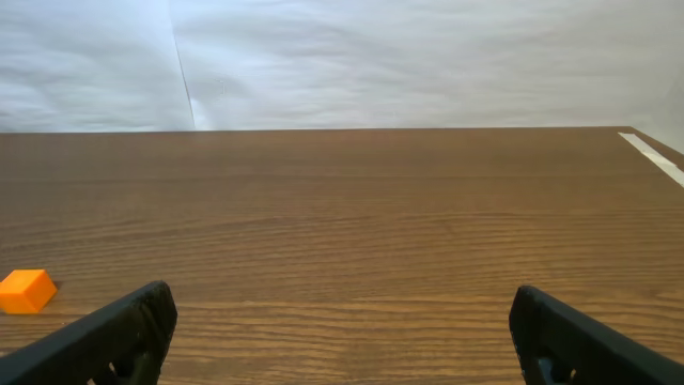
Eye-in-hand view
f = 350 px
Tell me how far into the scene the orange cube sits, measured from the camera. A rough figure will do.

288 mm or so.

